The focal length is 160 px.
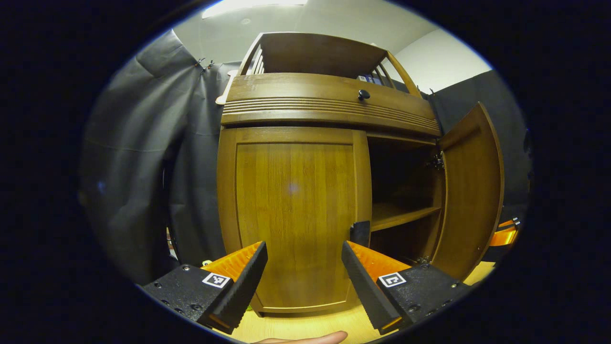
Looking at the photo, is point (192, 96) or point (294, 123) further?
point (192, 96)

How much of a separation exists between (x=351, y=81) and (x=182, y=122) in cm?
65.8

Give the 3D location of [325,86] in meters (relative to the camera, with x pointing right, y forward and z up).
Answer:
(0.041, 0.258, 0.199)

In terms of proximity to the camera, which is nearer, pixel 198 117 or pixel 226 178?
pixel 226 178

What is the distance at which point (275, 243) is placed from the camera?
22.2cm

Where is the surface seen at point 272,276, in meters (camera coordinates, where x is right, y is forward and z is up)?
(-0.060, 0.214, -0.210)

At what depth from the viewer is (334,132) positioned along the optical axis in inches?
9.81

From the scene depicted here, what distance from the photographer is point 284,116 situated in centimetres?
23.6

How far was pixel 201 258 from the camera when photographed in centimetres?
48.0

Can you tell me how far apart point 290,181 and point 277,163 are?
37 millimetres

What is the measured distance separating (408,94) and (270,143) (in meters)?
0.396

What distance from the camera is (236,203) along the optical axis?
0.215 meters

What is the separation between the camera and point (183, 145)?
1.595ft

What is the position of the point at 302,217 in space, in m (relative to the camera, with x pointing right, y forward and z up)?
(-0.004, 0.233, -0.077)

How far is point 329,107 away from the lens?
250 mm

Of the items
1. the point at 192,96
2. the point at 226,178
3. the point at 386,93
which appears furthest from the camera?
the point at 192,96

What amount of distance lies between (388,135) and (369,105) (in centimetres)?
8.2

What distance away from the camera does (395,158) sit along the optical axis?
523 mm

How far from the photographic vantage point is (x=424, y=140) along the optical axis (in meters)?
0.301

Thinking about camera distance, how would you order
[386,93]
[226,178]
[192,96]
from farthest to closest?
[192,96] > [386,93] > [226,178]

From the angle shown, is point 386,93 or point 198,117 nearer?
point 386,93

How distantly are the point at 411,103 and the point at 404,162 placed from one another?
25.9 centimetres

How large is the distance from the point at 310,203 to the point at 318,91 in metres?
0.232
